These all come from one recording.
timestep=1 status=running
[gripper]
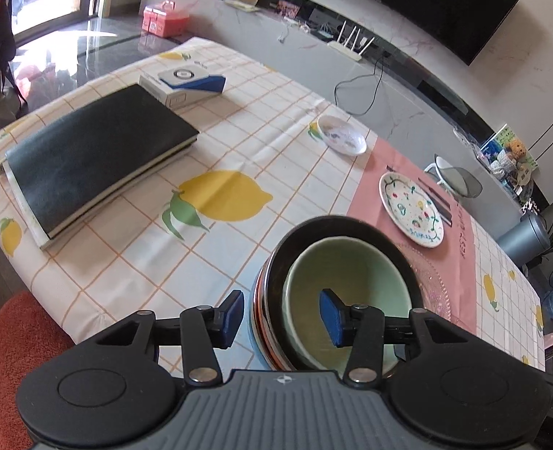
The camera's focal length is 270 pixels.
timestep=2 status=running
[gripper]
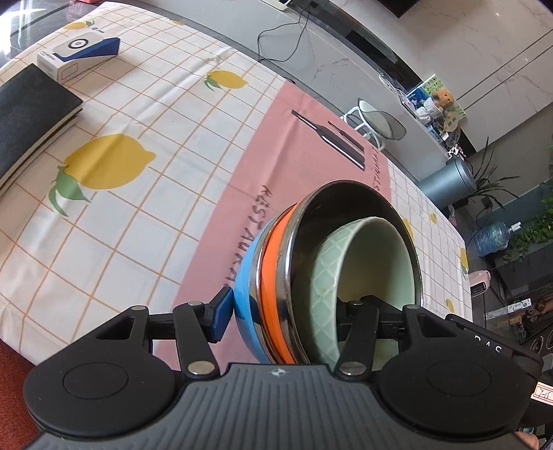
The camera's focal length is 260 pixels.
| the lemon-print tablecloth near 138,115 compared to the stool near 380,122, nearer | the lemon-print tablecloth |
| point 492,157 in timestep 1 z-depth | 1.301 m |
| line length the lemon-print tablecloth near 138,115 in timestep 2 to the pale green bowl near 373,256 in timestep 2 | 0.298 m |
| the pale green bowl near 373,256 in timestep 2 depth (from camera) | 0.160 m |
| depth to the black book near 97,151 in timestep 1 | 0.229 m |
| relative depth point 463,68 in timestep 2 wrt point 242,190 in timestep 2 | 0.766 m |
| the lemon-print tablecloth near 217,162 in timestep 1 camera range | 0.314 m |
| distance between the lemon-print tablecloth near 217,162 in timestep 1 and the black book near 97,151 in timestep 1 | 0.142 m |
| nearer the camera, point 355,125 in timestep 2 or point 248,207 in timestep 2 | point 248,207 in timestep 2 |
